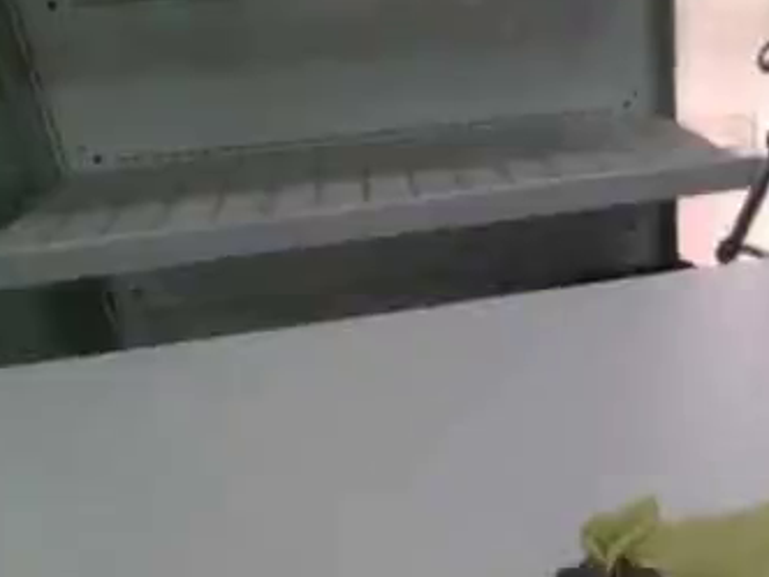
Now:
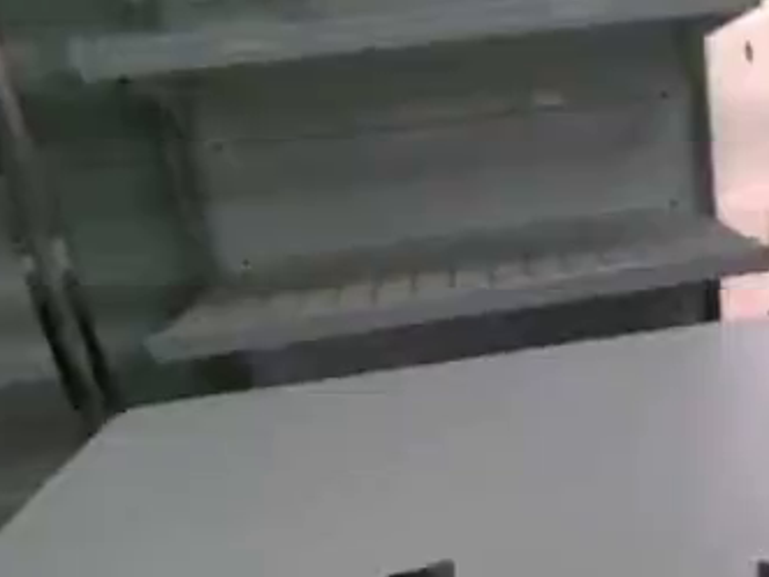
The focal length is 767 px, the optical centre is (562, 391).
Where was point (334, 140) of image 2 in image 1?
[209, 3]
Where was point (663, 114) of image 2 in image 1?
out of view
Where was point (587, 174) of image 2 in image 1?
[527, 64]
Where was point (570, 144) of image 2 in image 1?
[508, 25]
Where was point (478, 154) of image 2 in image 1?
[394, 31]
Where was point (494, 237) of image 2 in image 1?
[415, 137]
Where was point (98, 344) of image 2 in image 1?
out of view
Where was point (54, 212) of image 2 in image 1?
out of view
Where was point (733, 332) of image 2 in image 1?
out of view
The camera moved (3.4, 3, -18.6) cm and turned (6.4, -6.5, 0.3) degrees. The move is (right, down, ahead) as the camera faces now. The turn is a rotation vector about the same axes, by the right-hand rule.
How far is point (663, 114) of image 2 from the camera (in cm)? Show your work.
In image 1: out of view, so can't triangulate
Depth by eye ≈ 138.4 cm
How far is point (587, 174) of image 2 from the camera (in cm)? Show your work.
In image 1: (527, 64)
Lens distortion: small
With the camera's turn undone = (527, 64) rotated by (-6.4, 6.5, -0.3) degrees = (612, 161)
Disparity in x = 612 - 587 = 25 px
Pixels from centre = 612 - 562 = 50 px
Depth = (focal length × move right - pixels from centre × move ahead) / disparity = (767 × 3.4 - 50 × (-18.6)) / 25 = (2607.8 - (-930)) / 25 = 3537.8 / 25 = 141.5 cm
